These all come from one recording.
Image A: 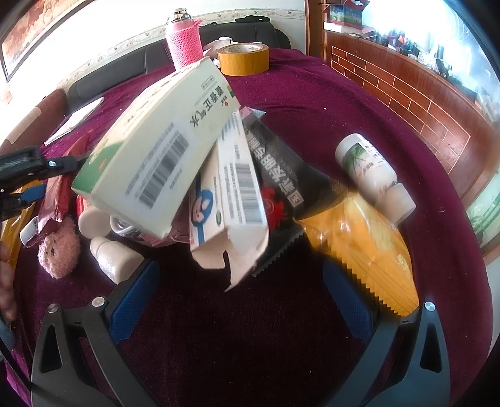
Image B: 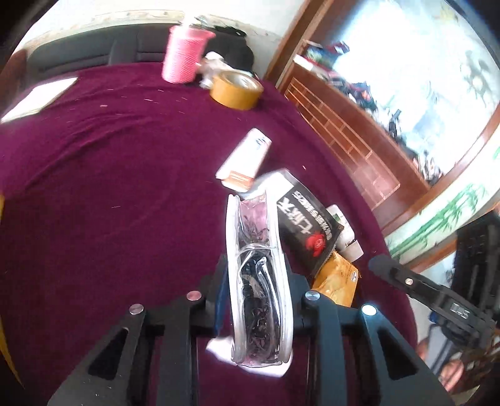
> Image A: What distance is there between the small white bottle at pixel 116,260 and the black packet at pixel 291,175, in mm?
120 millimetres
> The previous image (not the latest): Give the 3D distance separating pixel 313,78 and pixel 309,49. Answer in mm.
1355 millimetres
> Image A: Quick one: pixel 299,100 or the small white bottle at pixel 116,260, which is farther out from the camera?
pixel 299,100
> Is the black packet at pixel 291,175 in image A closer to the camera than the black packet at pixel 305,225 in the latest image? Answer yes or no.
yes
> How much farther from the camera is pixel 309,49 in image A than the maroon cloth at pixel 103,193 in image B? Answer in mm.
920 millimetres
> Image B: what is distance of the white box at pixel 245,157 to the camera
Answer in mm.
252 millimetres
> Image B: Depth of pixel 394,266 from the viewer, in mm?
120 millimetres
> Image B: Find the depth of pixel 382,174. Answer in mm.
724 millimetres
